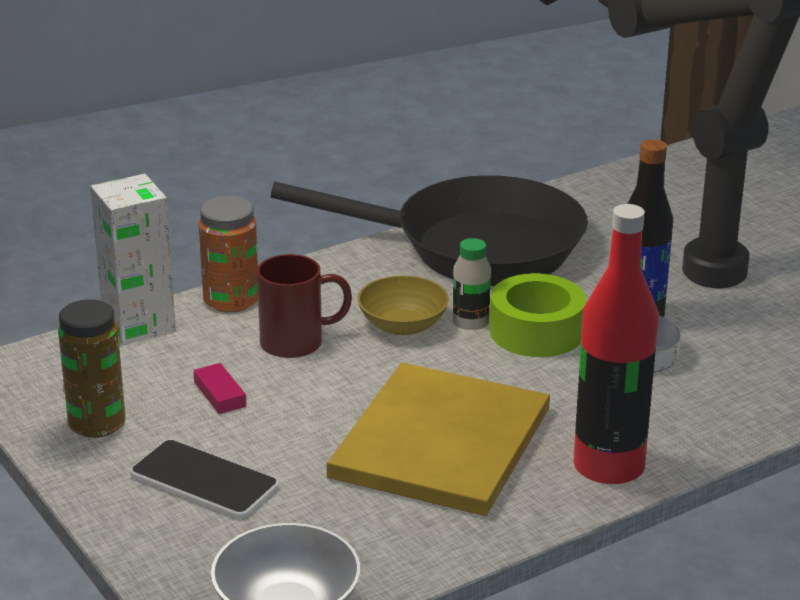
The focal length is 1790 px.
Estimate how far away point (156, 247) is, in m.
2.058
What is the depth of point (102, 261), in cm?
208.8
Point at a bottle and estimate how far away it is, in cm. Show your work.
Location: (471, 286)
Edges: (472, 238), (472, 329)
Size in the image = 329 - 238 = 91 px
Real size ~ 11.1 cm
Depth = focal length * real size / size in the image = 1790 * 11.1 / 91 = 218.3 cm
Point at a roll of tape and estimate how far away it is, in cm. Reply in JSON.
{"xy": [537, 315], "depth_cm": 206.8}
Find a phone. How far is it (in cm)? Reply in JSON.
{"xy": [205, 478], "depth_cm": 185.9}
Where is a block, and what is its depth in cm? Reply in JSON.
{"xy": [219, 388], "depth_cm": 199.0}
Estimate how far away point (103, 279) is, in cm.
210.3
